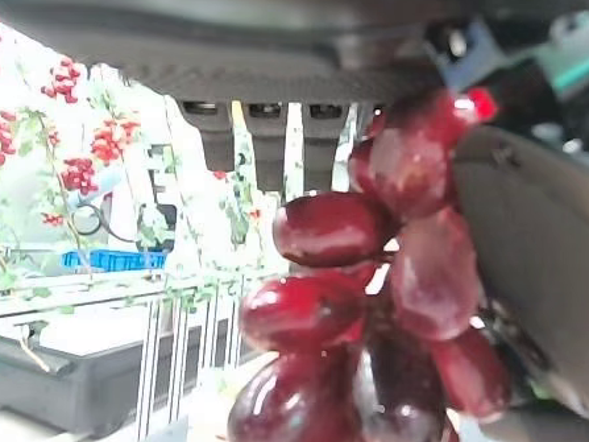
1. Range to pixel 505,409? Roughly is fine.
4 inches
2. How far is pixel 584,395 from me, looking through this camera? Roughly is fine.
3 inches
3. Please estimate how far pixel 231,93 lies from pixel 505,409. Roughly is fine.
4 inches
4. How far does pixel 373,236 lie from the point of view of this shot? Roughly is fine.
5 inches
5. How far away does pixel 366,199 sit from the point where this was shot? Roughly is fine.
5 inches
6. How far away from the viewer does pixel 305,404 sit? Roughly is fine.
4 inches
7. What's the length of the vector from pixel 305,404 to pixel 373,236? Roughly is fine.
2 inches
